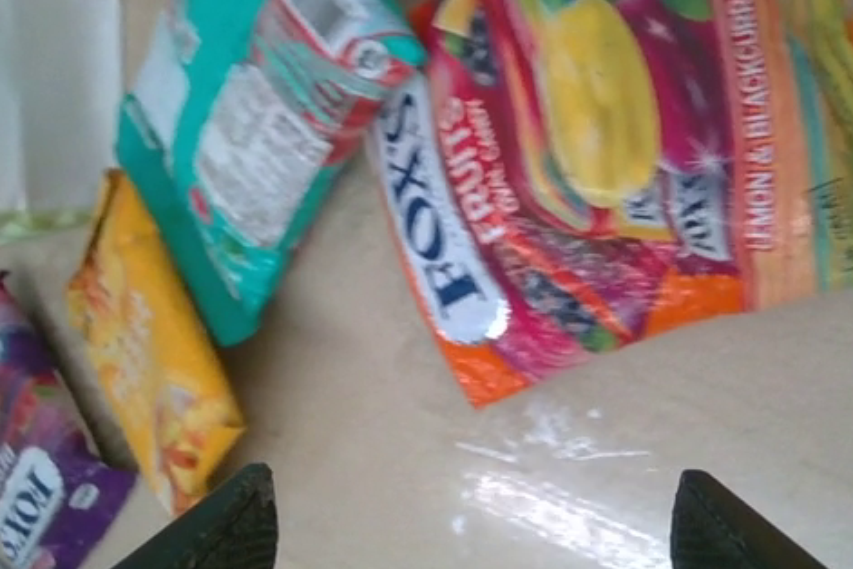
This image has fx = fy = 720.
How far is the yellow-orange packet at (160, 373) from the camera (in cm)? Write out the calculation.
Physical size ≈ 12.2 cm
Edges: (94, 229), (208, 476)
Size in the image = sqrt((208 - 94)^2 + (476 - 229)^2) = 272 px
Depth = focal length * physical size / size in the image = 720 * 12.2 / 272 = 32.3 cm
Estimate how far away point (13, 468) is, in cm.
39.7
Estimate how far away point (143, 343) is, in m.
0.315
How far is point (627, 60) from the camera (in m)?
0.175
